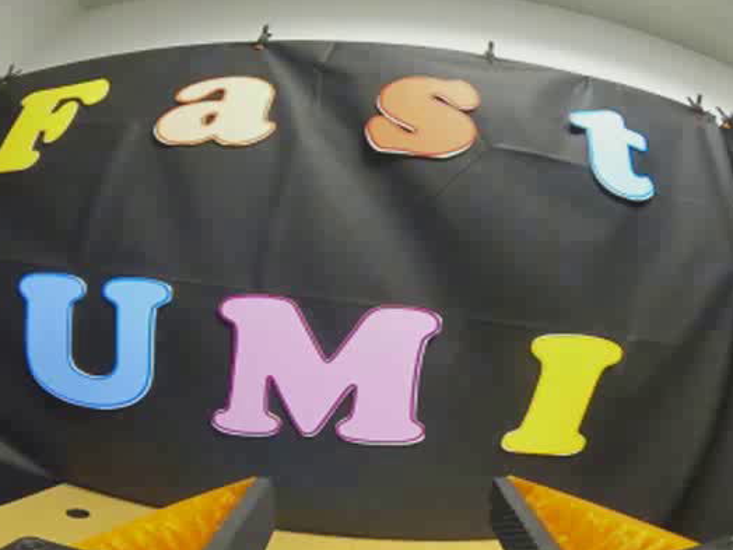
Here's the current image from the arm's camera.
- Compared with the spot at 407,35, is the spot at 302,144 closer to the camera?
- yes
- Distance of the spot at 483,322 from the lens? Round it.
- approximately 72 centimetres
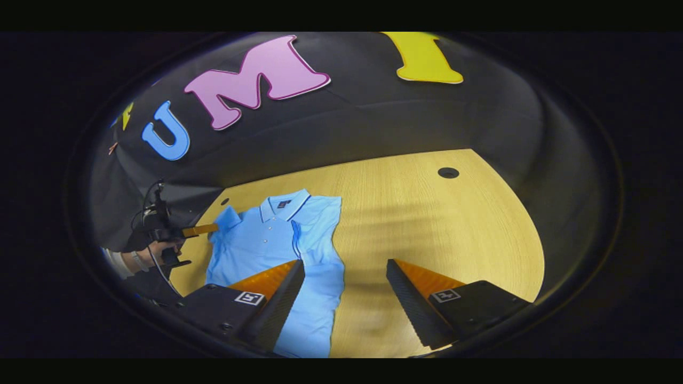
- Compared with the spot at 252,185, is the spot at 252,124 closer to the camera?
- yes
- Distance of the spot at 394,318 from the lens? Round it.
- approximately 20 centimetres
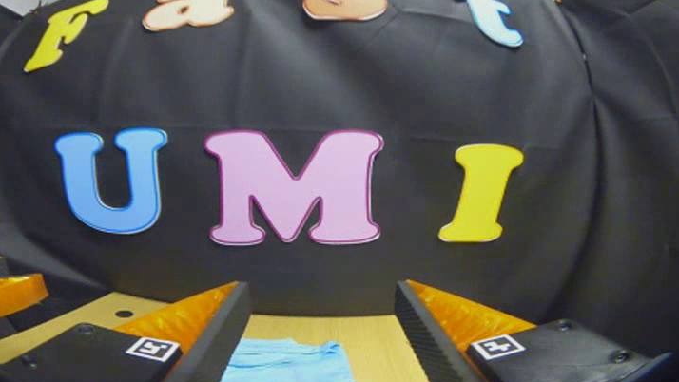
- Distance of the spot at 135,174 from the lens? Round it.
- approximately 57 centimetres
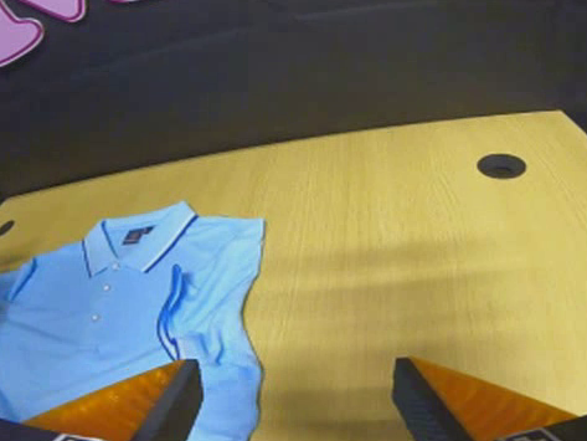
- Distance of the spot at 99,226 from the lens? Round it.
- approximately 55 centimetres
